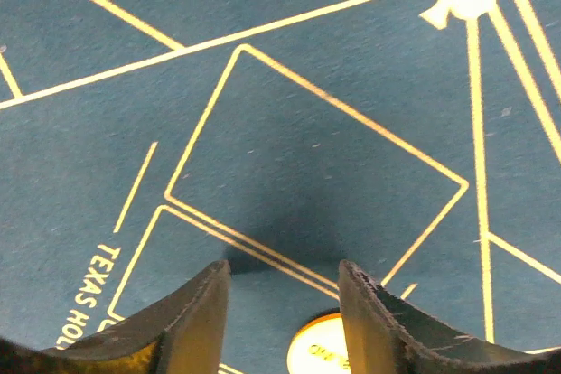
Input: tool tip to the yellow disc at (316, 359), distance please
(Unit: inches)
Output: 1.6
